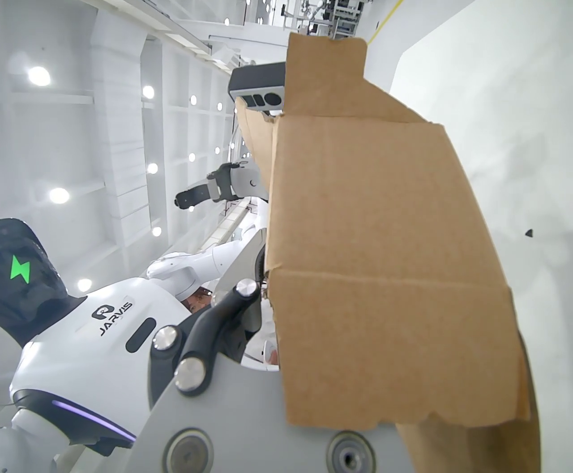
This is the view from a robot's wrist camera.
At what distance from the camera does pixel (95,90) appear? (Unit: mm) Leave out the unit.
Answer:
3462
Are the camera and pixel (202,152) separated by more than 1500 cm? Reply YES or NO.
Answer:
NO
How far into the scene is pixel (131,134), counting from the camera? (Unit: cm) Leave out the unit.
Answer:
410.4
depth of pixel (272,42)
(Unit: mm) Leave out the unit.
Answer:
4456
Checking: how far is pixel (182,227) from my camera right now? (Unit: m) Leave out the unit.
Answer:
5.985
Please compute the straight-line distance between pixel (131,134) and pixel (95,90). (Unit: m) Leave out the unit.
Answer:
0.889
